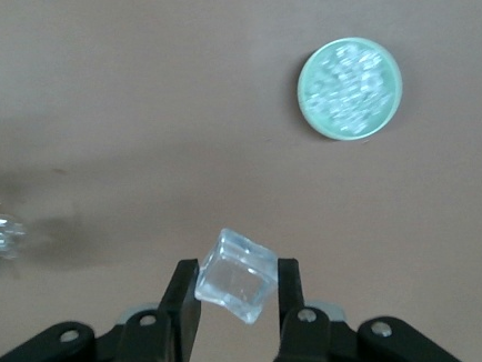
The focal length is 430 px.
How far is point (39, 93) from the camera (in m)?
0.61
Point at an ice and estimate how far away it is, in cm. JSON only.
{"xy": [237, 280], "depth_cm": 16.9}
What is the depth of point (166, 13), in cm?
60.5
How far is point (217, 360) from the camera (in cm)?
66.6
